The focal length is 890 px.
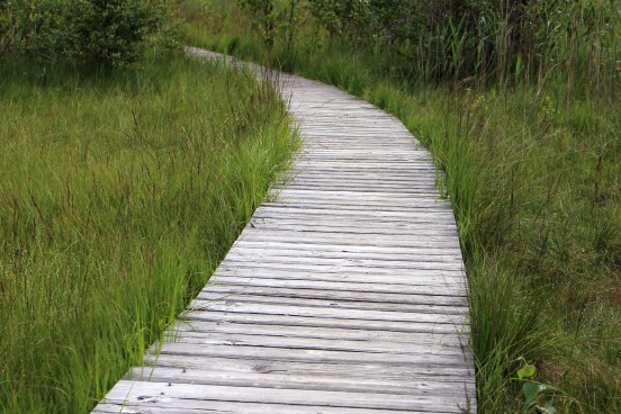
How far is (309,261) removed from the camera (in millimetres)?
4318

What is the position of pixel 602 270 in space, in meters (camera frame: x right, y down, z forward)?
(1.58, 0.34, 4.84)

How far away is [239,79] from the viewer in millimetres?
9570

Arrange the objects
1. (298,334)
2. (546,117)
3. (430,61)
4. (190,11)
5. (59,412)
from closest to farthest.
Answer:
(59,412) → (298,334) → (546,117) → (430,61) → (190,11)

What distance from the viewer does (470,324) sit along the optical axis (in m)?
3.35

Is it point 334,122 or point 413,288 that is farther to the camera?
point 334,122

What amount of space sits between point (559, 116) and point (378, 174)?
2314 mm

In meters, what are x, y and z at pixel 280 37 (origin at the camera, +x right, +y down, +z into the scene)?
(-0.43, -2.46, 13.05)

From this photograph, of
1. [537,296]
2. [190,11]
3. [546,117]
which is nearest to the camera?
[537,296]

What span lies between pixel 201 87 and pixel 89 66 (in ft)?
5.99

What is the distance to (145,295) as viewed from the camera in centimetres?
350

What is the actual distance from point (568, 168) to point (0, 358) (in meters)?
4.66

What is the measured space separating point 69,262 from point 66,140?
11.1ft

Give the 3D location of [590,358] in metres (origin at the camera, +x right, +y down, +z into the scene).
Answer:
(1.08, 0.58, 3.43)

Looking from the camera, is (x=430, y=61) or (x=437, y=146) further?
(x=430, y=61)

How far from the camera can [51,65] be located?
10.0 meters

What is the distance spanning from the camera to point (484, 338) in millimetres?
3305

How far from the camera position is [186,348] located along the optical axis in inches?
128

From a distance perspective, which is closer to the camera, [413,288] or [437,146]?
[413,288]

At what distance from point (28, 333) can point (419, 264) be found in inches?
73.8

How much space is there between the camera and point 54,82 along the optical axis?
961 centimetres

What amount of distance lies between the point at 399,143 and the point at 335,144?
0.51m

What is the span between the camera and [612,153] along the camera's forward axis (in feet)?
23.3
